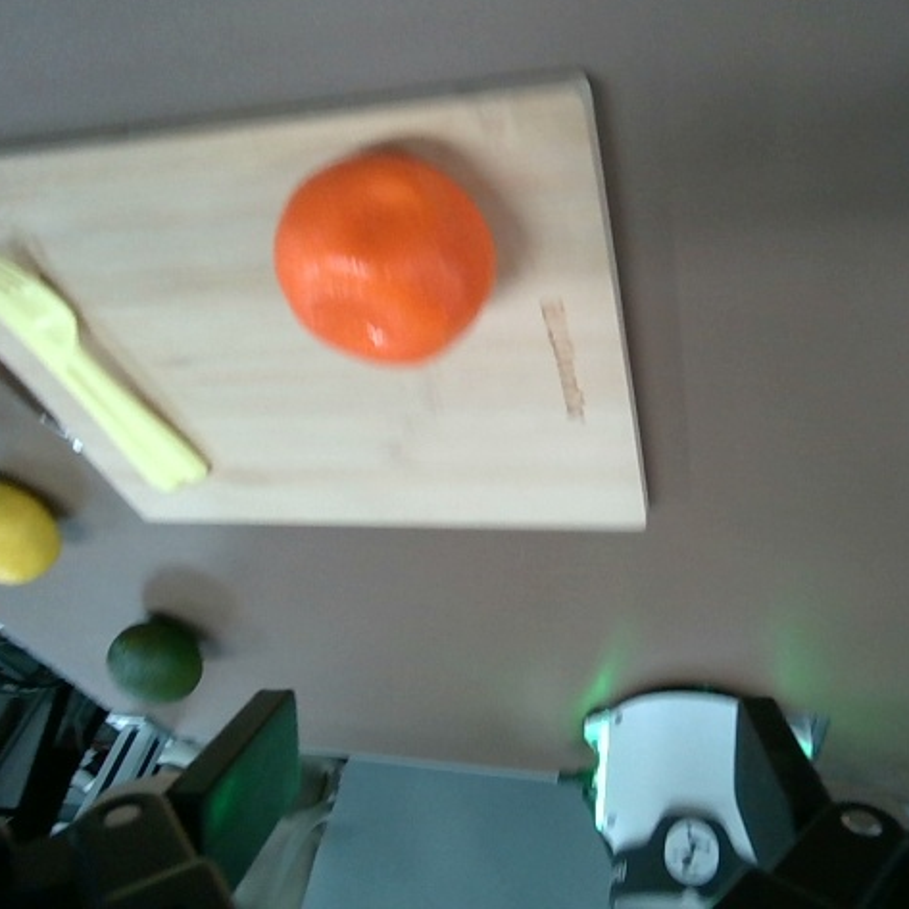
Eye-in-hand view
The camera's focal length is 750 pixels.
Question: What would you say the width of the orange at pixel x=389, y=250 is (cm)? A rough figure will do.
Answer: 7

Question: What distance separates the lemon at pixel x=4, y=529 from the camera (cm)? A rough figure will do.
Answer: 49

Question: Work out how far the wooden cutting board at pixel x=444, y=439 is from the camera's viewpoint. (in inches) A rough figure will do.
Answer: 15

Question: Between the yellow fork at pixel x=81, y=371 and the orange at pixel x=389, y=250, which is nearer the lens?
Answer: orange

